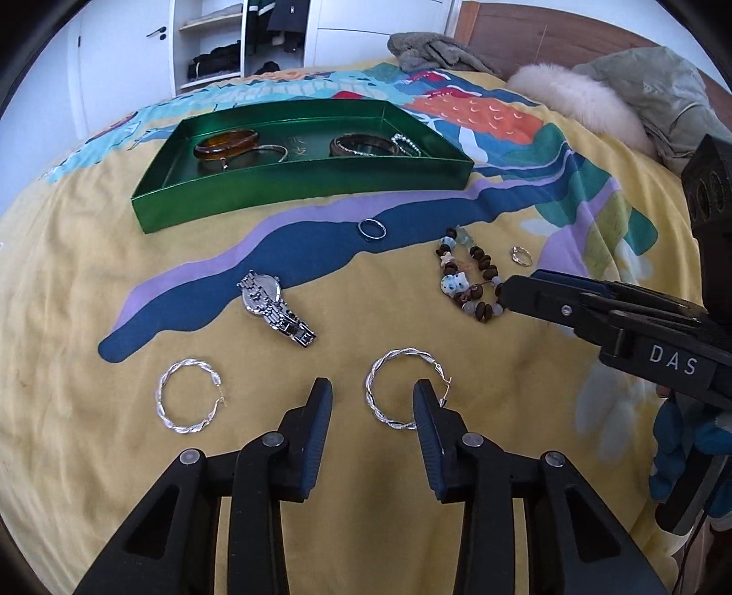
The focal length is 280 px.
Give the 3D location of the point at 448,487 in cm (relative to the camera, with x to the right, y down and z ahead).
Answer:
(2.0, 4.7, 6.3)

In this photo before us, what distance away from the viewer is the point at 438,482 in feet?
0.219

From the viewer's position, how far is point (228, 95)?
42.2cm

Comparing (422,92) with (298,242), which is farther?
(422,92)

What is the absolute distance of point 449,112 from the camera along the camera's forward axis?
0.395m

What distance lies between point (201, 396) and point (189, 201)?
0.468 ft

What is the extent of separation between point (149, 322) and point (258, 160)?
0.634ft

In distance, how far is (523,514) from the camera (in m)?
0.095

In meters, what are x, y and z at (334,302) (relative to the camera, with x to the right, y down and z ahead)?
(-0.021, -0.005, 0.155)

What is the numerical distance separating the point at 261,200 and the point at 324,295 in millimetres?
103

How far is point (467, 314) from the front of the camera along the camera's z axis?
0.531 feet

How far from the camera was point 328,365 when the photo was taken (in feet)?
0.441

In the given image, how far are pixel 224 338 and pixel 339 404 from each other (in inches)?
2.72

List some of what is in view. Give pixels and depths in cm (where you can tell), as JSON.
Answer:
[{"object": "silver watch", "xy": [275, 309], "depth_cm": 14.1}, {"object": "fur-trimmed coat", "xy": [595, 101]}, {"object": "grey garment", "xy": [435, 51]}, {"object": "twisted silver hoop earring", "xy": [389, 366]}]

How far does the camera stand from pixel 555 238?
223mm

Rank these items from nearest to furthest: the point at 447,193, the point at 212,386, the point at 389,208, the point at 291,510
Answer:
the point at 291,510 < the point at 212,386 < the point at 389,208 < the point at 447,193

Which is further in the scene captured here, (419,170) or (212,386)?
(419,170)

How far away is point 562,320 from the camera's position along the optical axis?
0.112 m
